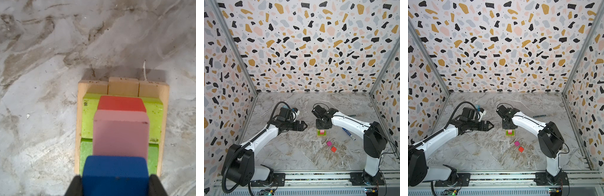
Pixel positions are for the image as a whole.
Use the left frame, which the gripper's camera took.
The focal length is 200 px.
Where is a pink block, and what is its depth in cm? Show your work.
Position in the image: (121, 133)
Endpoints: (93, 133), (148, 135)
Size in the image = √((148 − 93)² + (135 − 133)²) = 55 px
Actual size ≈ 2.8 cm
Distance = focal length × actual size / size in the image = 200 × 2.8 / 55 = 10.2 cm
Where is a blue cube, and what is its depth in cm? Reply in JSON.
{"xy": [116, 191], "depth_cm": 8.6}
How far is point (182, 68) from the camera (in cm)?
17.2
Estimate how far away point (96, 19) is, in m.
0.17
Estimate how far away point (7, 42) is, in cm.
17.2
